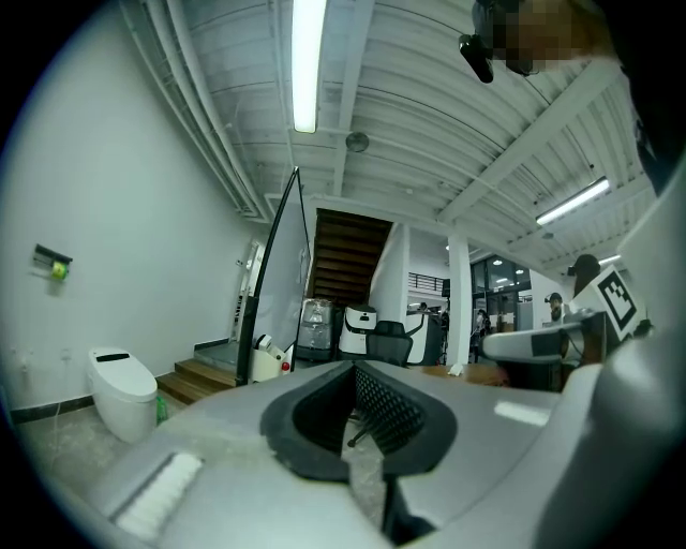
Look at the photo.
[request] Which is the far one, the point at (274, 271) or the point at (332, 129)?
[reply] the point at (332, 129)
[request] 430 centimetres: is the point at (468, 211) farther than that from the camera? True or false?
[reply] false
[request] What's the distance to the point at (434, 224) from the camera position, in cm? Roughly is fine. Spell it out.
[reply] two hundred twenty-two centimetres
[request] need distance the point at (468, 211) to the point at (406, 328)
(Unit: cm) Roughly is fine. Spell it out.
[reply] two hundred eight centimetres
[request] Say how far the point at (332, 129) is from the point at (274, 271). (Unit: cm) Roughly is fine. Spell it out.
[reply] one hundred forty centimetres
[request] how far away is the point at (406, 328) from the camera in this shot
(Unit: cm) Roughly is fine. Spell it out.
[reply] two hundred twenty-six centimetres
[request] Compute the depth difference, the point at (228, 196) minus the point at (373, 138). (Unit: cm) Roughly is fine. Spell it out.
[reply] eighty-three centimetres
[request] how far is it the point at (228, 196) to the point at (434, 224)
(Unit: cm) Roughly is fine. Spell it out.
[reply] three hundred twenty centimetres
